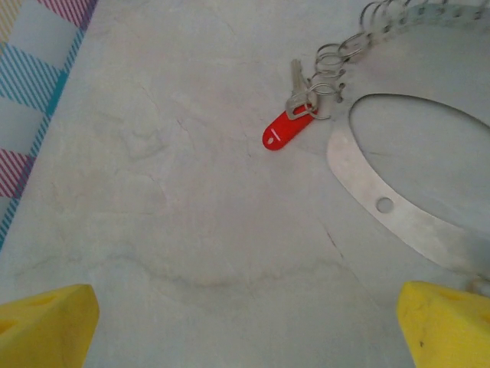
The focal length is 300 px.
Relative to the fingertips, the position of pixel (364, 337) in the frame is lower.
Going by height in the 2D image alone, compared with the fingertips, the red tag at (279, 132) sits higher.
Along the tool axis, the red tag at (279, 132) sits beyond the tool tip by 15 centimeters.
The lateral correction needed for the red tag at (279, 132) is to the right.
